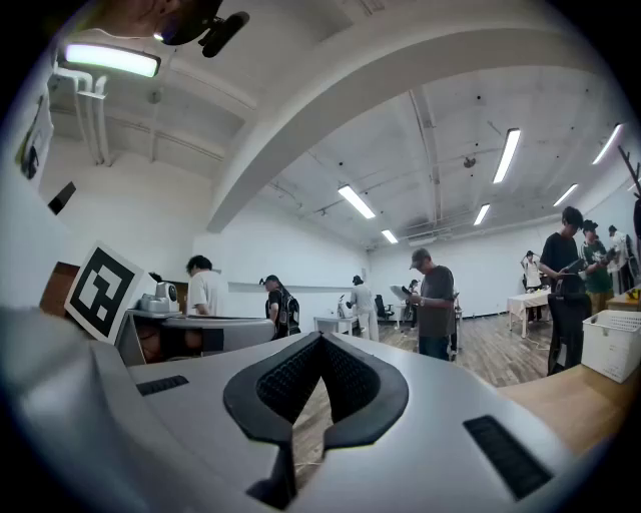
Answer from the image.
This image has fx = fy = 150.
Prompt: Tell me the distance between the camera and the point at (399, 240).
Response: 4.73 m

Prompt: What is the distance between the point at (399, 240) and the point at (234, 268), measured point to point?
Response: 4.73 m

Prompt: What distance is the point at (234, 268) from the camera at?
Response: 2.00 m

